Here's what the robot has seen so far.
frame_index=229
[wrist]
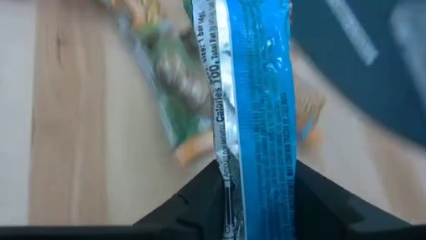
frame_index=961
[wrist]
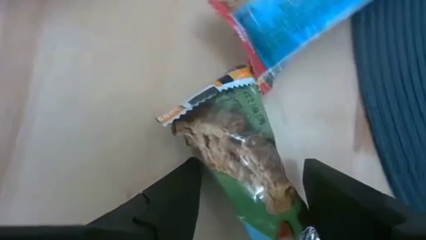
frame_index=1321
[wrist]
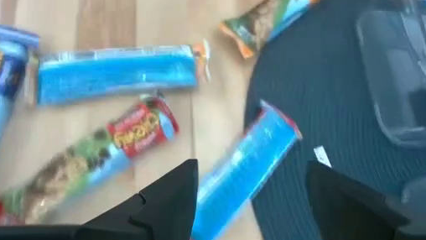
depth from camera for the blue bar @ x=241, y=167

185 mm

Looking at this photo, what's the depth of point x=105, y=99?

208 mm

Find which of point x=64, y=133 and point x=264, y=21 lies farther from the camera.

point x=264, y=21

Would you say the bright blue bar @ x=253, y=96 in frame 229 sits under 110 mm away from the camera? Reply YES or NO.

YES

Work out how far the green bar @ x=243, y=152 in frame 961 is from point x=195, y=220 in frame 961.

30 mm

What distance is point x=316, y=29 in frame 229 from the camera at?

246 mm

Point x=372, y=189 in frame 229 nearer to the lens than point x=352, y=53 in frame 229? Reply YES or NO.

YES

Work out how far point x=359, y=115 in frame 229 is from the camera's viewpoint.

218 mm

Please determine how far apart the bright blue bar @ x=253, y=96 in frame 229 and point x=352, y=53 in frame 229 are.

205 mm

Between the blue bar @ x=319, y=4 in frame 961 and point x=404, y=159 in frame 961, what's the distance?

76 mm

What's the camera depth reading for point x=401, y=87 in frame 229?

244 mm

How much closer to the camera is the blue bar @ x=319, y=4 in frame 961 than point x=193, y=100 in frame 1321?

116 mm

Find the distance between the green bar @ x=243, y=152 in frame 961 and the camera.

90 mm

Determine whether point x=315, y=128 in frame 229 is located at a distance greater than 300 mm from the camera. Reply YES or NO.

NO

